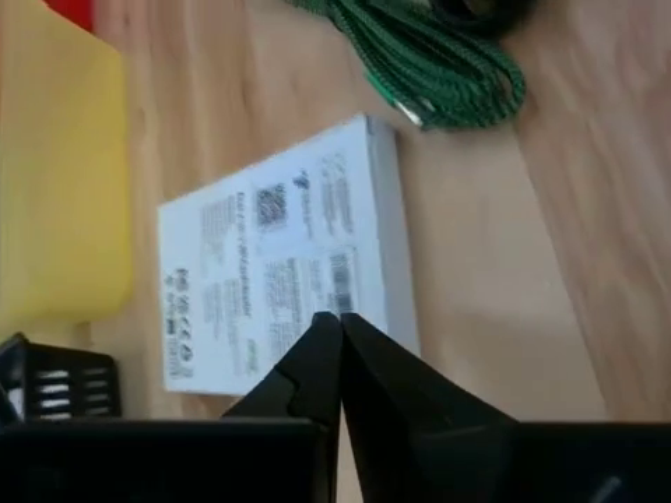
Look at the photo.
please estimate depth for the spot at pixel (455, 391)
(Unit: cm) 6.9 centimeters
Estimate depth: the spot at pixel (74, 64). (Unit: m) 0.243 meters
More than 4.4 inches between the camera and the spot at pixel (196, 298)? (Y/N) Y
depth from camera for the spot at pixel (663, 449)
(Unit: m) 0.037 meters
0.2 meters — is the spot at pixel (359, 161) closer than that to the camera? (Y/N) Y
